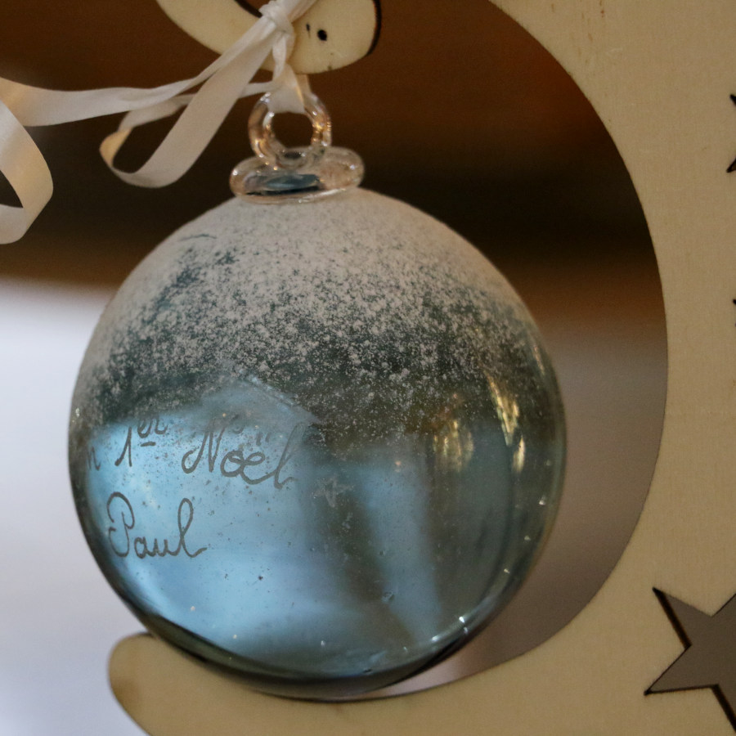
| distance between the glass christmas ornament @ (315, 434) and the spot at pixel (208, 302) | 0.03 meters |
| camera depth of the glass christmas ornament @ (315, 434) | 0.24 meters |
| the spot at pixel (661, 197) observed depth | 0.24 meters |
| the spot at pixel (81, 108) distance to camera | 0.27 meters |
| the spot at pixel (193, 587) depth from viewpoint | 0.25 meters |
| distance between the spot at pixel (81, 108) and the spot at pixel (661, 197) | 0.10 meters |
